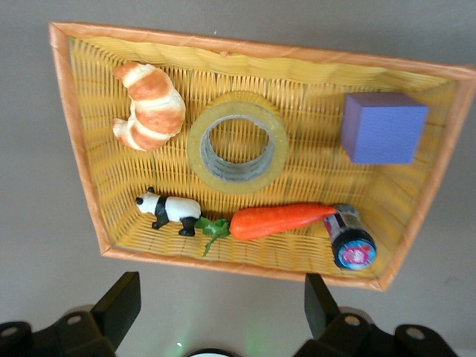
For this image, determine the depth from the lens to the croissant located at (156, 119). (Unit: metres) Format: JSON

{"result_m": 0.304}

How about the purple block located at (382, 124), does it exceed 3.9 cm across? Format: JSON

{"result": true}

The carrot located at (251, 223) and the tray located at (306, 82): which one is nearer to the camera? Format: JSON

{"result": "tray"}

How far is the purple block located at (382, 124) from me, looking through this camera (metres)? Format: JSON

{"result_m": 0.278}

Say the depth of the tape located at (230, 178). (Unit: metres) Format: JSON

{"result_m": 0.345}

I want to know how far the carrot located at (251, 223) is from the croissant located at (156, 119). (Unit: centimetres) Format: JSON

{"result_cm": 18.0}

